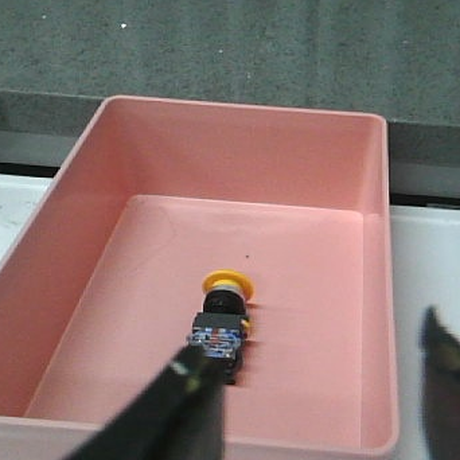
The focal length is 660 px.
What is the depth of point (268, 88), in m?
0.60
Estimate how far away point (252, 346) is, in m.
0.48
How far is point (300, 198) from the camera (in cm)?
60.3
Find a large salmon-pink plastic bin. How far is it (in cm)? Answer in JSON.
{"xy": [172, 190], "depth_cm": 60.6}
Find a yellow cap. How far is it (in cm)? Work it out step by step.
Pixel: (221, 277)
Opposite edges: (205, 278), (251, 287)
Size in pixels = sqrt((251 - 205)^2 + (287 - 278)^2) = 47 px
True size ≈ 3.5 cm
Depth = focal length * true size / size in pixels = 660 * 3.5 / 47 = 49.1 cm
